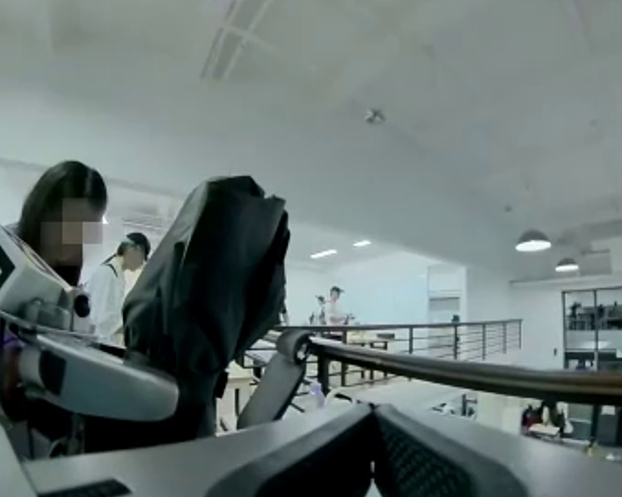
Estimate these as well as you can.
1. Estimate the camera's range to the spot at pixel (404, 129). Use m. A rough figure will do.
3.3
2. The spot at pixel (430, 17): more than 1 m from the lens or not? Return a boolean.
true
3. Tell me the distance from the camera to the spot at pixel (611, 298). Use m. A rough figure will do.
3.8
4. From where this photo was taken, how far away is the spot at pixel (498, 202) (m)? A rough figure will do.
4.3
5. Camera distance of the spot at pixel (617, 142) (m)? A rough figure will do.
2.2
